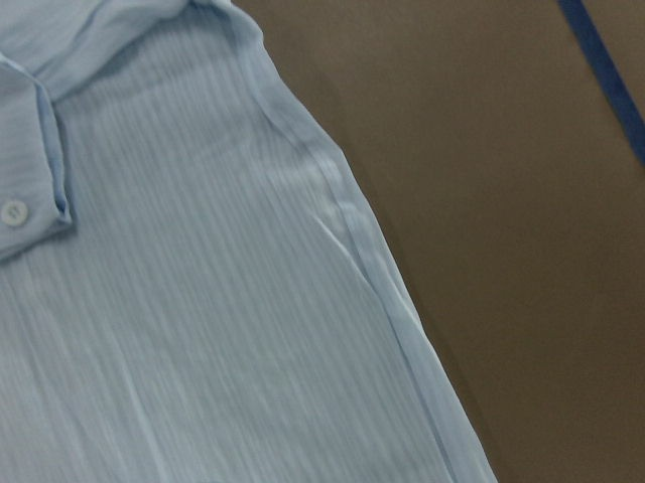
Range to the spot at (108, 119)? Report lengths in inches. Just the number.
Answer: 8.8
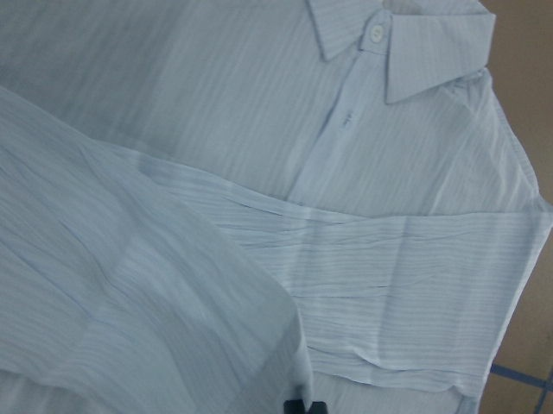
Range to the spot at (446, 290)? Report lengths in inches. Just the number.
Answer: 14.5
